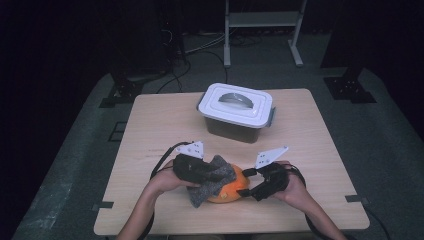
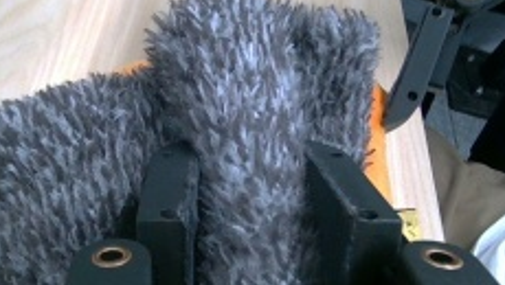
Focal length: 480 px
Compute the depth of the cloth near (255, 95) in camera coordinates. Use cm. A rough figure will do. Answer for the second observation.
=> Seen from the camera, the cloth near (255, 95) lies at a depth of 10 centimeters.
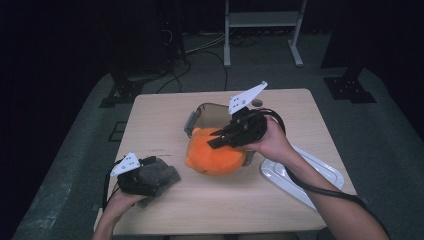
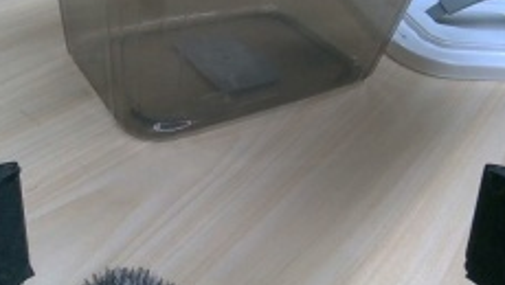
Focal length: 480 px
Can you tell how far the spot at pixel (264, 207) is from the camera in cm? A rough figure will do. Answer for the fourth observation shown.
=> The spot at pixel (264, 207) appears at a camera distance of 24 centimeters.
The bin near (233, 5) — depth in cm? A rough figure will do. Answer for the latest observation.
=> The bin near (233, 5) is at a depth of 23 centimeters.
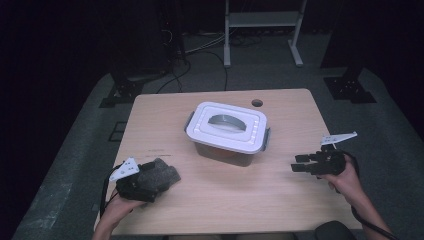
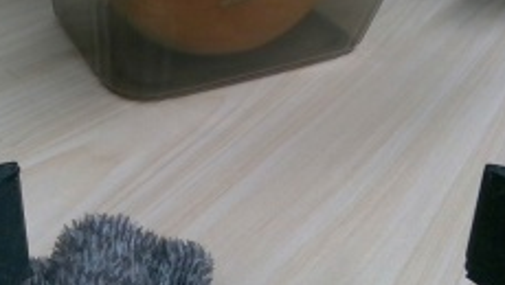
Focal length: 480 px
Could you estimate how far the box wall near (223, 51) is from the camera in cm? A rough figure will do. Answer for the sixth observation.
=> As far as I can tell, the box wall near (223, 51) is 27 centimeters from the camera.
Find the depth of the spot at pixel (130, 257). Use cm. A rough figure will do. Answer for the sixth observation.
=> The distance between the lens and the spot at pixel (130, 257) is 16 centimeters.
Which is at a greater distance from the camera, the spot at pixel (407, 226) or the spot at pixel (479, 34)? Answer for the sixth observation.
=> Of the spot at pixel (407, 226) and the spot at pixel (479, 34), the more remote from the camera is the spot at pixel (479, 34).
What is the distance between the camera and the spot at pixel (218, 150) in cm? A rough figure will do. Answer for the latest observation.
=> The scene depth at the spot at pixel (218, 150) is 25 centimeters.
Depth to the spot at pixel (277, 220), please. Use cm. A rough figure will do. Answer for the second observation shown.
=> From the lens, the spot at pixel (277, 220) is about 9 centimeters away.
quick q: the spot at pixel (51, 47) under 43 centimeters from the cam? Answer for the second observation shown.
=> yes
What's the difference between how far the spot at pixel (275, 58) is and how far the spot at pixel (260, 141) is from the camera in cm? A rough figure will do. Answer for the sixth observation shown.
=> Relative to the camera, the spot at pixel (275, 58) is deeper than the spot at pixel (260, 141) by 4 centimeters.
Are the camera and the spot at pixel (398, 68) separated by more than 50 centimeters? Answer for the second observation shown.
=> no
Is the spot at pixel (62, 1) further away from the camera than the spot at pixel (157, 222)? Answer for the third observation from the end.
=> yes
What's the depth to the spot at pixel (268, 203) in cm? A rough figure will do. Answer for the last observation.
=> The depth of the spot at pixel (268, 203) is 23 centimeters.
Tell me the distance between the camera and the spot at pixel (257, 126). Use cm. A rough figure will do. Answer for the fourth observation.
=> The spot at pixel (257, 126) has a depth from the camera of 29 centimeters.
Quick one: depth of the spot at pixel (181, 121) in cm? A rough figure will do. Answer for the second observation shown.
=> The spot at pixel (181, 121) sits 10 centimeters from the camera.
